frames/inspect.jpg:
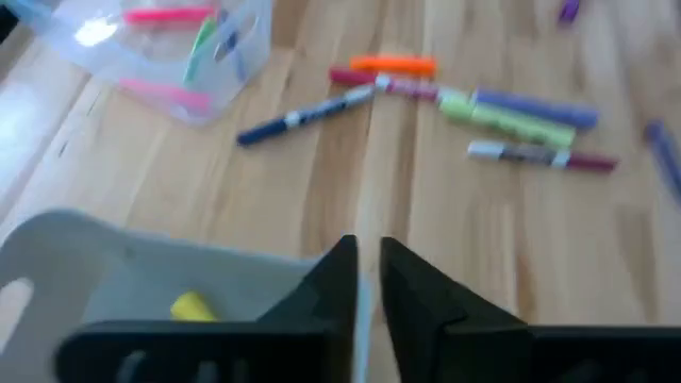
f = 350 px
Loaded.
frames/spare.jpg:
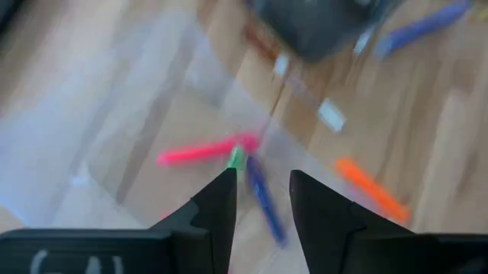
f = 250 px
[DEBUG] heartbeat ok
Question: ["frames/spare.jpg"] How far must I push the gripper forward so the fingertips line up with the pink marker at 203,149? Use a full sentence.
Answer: Along where the gripper points, the separation between its tips and the pink marker at 203,149 is 10.0 centimeters.

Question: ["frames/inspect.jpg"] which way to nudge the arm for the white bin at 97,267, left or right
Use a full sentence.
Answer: Compared with the jaws, the white bin at 97,267 is off to the left.

